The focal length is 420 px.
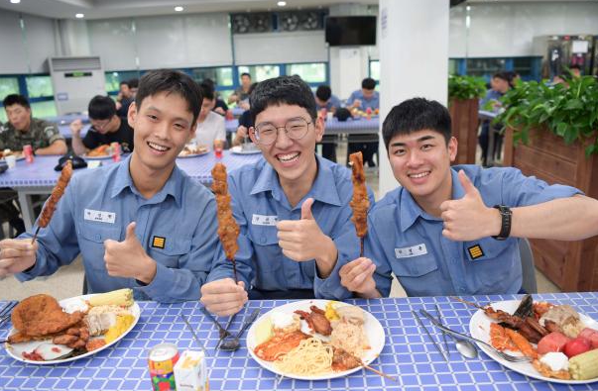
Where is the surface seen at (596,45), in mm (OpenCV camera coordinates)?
(9643, -4887, 13402)

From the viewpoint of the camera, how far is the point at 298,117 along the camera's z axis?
227 cm

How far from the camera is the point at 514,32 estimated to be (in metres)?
14.1

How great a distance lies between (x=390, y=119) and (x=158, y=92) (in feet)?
4.24

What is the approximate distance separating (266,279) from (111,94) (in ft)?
49.3

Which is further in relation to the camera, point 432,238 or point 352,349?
point 432,238

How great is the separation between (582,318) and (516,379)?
0.50 meters

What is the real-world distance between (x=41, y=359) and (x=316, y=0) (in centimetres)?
1294

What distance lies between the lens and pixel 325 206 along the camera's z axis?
257cm

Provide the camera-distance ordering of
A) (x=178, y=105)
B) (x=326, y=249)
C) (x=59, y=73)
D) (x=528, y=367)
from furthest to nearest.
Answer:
(x=59, y=73) > (x=178, y=105) > (x=326, y=249) > (x=528, y=367)

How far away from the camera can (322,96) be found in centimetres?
952

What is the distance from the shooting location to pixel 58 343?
169cm

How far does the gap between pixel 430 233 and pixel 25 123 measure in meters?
6.37

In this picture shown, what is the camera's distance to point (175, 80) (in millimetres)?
2387

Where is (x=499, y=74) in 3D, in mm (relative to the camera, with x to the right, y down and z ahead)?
(4869, -2942, 10090)

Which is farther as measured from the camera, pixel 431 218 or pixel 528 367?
pixel 431 218

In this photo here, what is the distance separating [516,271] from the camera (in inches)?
91.0

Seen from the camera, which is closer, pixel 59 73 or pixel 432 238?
pixel 432 238

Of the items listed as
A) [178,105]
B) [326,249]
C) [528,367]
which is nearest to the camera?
[528,367]

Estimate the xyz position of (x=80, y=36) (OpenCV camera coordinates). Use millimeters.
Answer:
(-7390, -5413, 14237)

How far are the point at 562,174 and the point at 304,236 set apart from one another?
356 centimetres

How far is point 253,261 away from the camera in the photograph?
8.69 ft

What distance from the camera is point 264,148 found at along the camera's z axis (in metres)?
2.31
